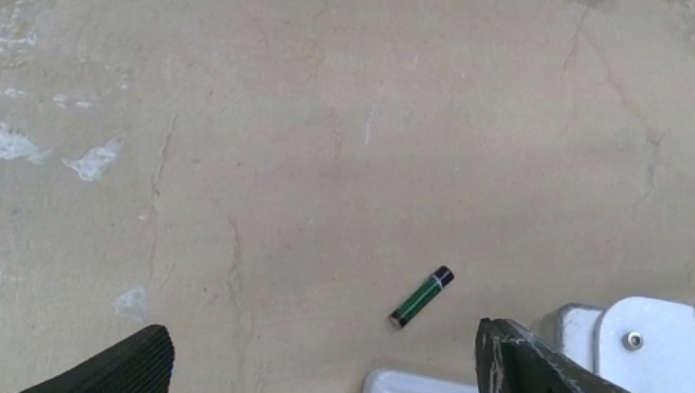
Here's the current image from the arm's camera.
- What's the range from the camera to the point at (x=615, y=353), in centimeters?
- Close to 18.0 centimeters.
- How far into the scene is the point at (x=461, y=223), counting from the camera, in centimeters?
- Depth: 36.8 centimeters.
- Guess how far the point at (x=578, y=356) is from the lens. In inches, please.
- 7.2 inches or so.
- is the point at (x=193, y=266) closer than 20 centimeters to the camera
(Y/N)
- N
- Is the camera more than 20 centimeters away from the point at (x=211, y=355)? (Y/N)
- Y
